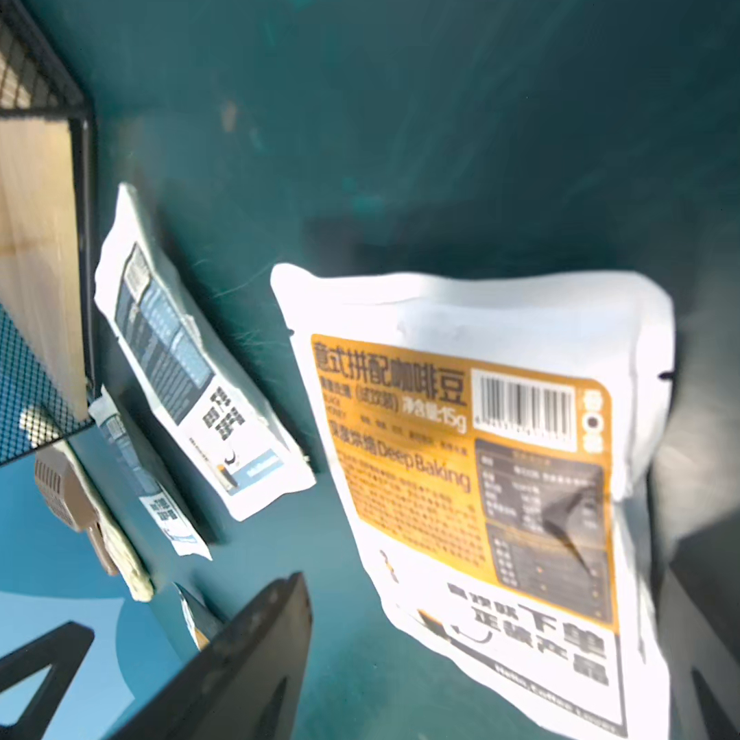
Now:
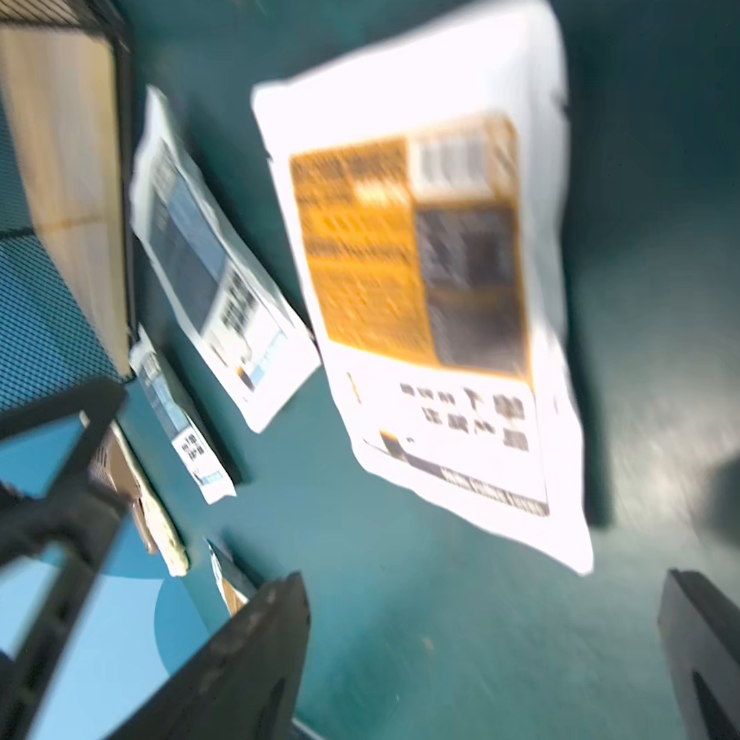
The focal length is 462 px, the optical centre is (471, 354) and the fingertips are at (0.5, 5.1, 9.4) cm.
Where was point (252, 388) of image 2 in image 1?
[236, 487]
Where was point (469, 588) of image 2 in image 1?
[472, 710]
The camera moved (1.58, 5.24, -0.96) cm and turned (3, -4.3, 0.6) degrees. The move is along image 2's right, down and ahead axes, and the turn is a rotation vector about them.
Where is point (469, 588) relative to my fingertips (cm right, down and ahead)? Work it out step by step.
Same point in image 1: (472, 710)
Lens distortion: small
With the camera's turn undone = (472, 710) rotated by (-3, 4.3, -0.6) degrees = (512, 751)
Shift in y = 751 − 588 = 163 px
Pixels from centre = 751 − 354 = 397 px
Depth = (focal length × move down − pixels from centre × move ahead) ÷ shift = (462 × 5.24 − 397 × (-0.96)) ÷ 163 = (2420.88 − (-381.12)) ÷ 163 = 2802 ÷ 163 = 17.2 cm
Right of the camera ≈ -0.1 cm
Down from the camera ≈ 8.2 cm
From the fingertips = (right, down, depth) − fingertips = (-0.1, 8.2, 17.2) − (0.5, 5.1, 9.4) = (-0.6, 3.1, 7.8) cm
Would closing now pinch that exact spot? no
